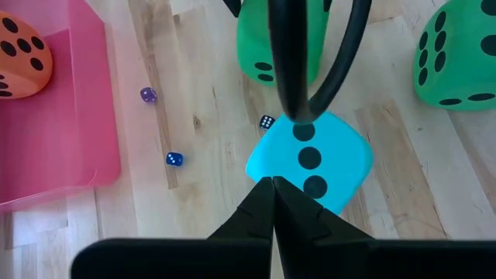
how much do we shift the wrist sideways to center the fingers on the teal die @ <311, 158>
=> 35 mm to the right
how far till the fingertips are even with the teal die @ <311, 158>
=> 74 mm
